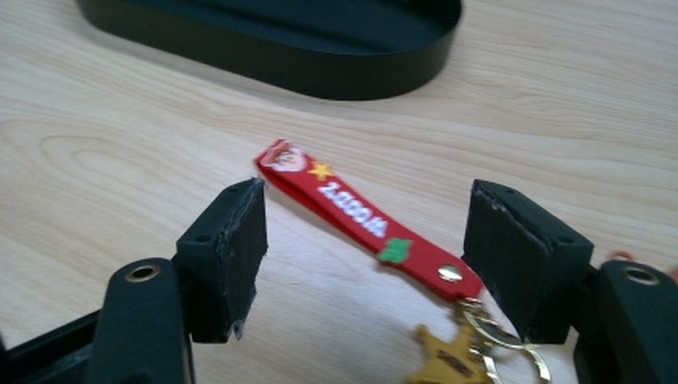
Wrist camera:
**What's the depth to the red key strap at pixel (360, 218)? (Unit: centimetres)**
~14.6 centimeters.

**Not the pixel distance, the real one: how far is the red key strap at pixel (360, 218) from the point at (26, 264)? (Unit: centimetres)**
~13.2 centimeters.

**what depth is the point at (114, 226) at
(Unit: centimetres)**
~14.6 centimeters.

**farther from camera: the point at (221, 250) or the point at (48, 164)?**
The point at (48, 164).

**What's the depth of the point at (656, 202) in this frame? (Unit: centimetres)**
~16.9 centimeters.

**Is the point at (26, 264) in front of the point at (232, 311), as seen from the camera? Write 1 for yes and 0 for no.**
0

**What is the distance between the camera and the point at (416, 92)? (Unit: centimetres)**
~21.5 centimeters.

